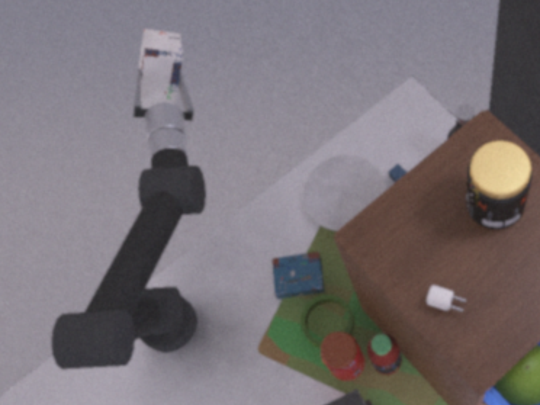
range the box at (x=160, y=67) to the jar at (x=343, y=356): 0.6 metres
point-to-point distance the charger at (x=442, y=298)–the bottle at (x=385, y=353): 0.3 metres
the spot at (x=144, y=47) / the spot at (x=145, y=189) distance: 0.3 metres
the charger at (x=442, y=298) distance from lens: 0.9 metres
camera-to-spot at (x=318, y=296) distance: 1.3 metres
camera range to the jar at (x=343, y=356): 1.2 metres
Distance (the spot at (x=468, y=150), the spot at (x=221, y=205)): 1.5 metres
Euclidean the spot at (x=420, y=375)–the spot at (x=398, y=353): 0.1 metres
